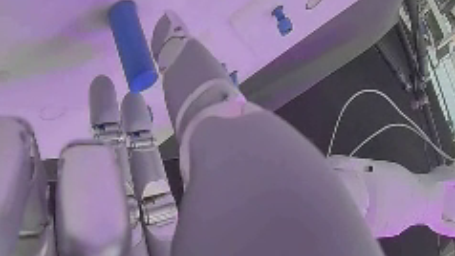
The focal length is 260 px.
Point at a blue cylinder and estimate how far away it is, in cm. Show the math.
Position in the image: (132, 46)
Endpoints: (117, 2), (146, 89)
Size in pixels = sqrt((146 - 117)^2 + (89 - 2)^2) = 92 px
Actual size: about 4.5 cm
Depth = focal length * actual size / size in pixels = 260 * 4.5 / 92 = 12.7 cm
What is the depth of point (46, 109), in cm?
19.0
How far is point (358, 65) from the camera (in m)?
0.695
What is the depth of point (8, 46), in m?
0.118
